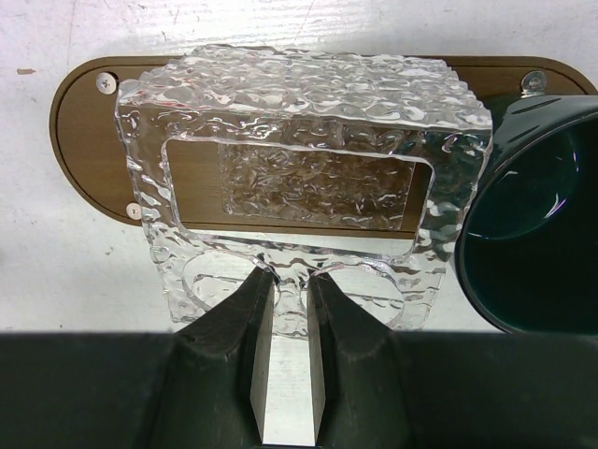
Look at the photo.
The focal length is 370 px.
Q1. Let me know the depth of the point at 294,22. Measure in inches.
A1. Approximately 8.0 inches.

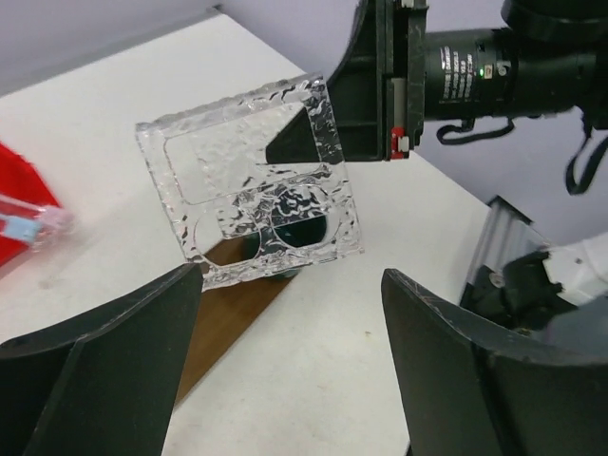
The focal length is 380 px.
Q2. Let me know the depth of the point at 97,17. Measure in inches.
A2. Approximately 23.7 inches.

